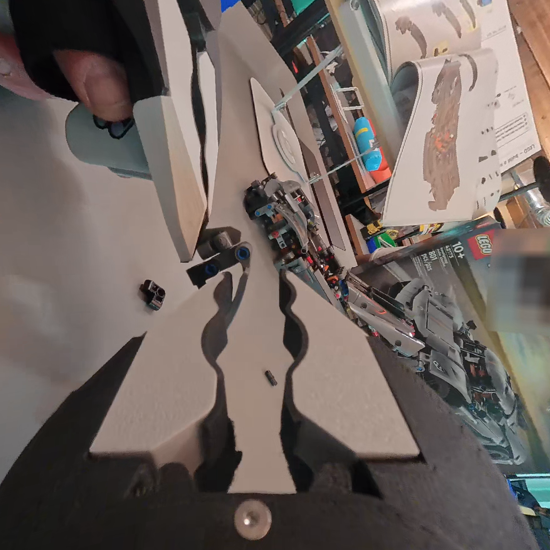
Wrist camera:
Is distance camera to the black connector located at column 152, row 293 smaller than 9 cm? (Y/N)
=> N
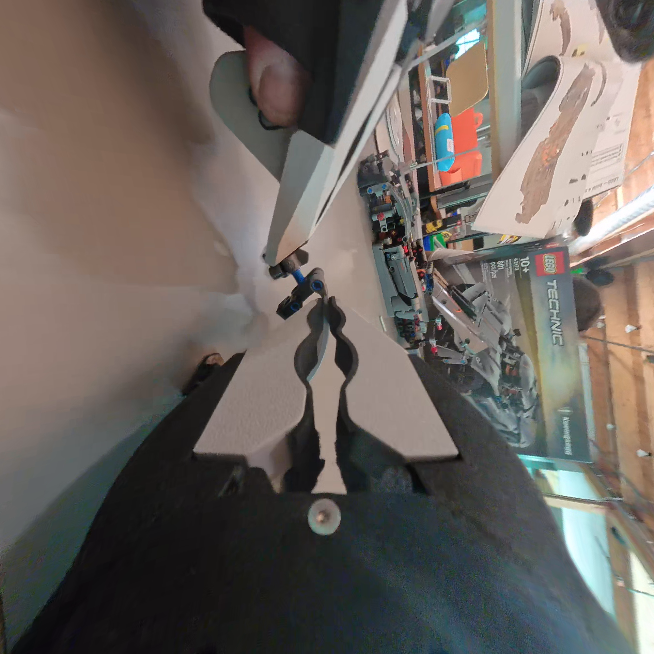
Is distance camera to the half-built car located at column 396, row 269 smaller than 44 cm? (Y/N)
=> Y
